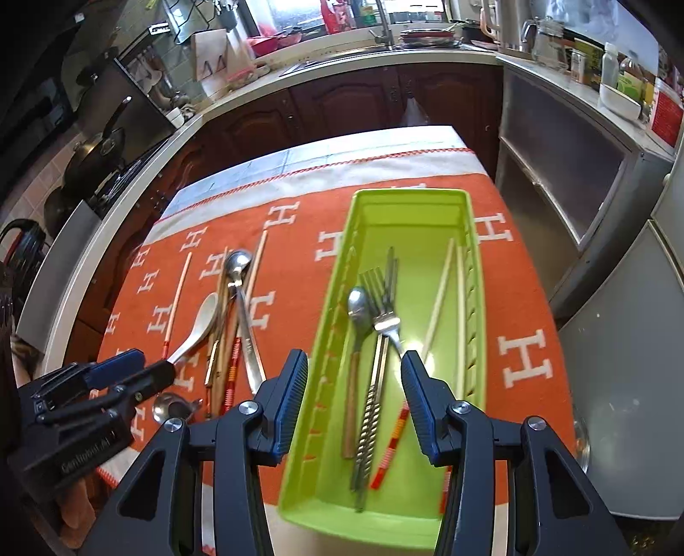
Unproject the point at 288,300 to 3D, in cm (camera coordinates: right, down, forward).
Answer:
(-6.6, 0.6, 26.8)

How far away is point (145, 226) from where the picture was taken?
529 mm

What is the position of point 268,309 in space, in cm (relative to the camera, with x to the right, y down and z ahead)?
(-8.9, 1.6, 26.7)

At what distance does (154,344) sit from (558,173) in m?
0.917

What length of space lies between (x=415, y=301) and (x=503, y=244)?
0.120m

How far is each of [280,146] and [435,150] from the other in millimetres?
730

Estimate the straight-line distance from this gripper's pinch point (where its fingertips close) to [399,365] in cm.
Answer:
8.8

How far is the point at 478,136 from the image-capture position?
806mm

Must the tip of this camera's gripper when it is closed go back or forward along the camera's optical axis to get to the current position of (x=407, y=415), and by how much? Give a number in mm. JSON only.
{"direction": "forward", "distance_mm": 52}

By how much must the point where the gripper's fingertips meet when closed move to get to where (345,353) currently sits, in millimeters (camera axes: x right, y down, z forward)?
(-7, 14, 90)

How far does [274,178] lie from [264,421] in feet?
1.393

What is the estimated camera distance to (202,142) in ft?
2.413

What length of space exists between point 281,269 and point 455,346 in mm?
201

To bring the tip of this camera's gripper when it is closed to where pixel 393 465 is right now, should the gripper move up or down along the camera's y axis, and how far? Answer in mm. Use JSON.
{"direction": "down", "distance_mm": 91}

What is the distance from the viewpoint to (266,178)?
0.419 metres

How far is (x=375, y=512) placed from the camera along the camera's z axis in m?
0.146

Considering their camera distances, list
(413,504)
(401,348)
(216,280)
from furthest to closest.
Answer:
1. (216,280)
2. (401,348)
3. (413,504)

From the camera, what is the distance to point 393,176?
0.341m

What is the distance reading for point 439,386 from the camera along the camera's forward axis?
0.091m

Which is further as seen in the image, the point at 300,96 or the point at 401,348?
the point at 300,96

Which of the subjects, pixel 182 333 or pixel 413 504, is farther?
pixel 182 333

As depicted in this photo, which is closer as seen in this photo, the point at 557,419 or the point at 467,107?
the point at 557,419

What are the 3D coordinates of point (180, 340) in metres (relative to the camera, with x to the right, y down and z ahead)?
(-0.215, 0.058, 0.274)

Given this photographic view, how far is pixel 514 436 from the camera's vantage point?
6.7 cm

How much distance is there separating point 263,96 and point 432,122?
607 millimetres

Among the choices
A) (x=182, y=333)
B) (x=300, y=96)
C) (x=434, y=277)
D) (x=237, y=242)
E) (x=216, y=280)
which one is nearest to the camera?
(x=434, y=277)

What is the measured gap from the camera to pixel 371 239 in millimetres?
283
